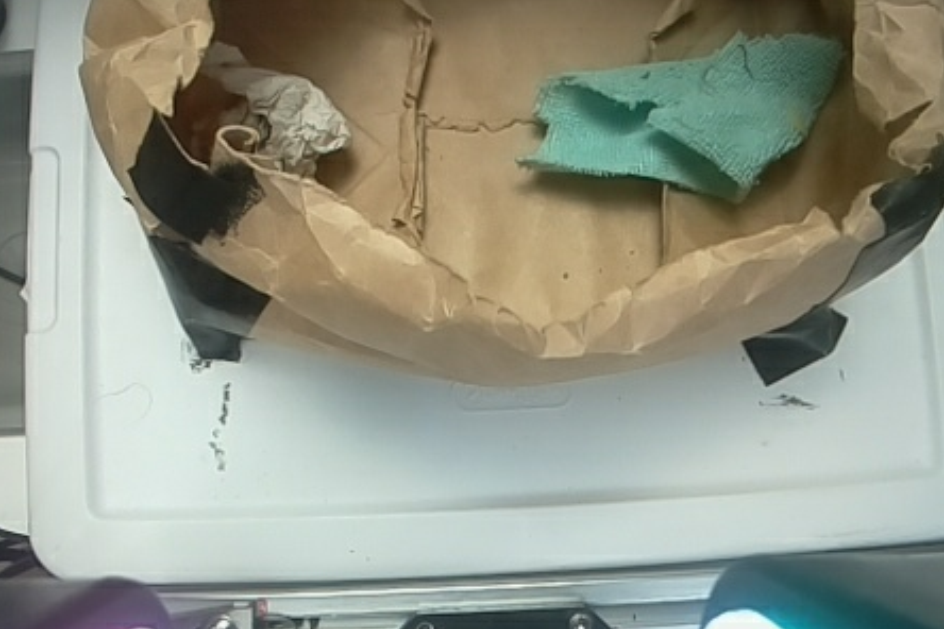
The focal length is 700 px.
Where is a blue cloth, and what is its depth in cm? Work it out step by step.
Location: (694, 124)
Opposite edges: (547, 81), (810, 124)
Size in the image = √((810 - 547)² + (124 - 81)²) = 266 px
Real size ≈ 10.6 cm
Distance = focal length × real size / size in the image = 700 × 10.6 / 266 = 27.9 cm
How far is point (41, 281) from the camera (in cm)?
29.8
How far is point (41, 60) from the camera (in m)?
0.31
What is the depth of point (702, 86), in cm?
27.5
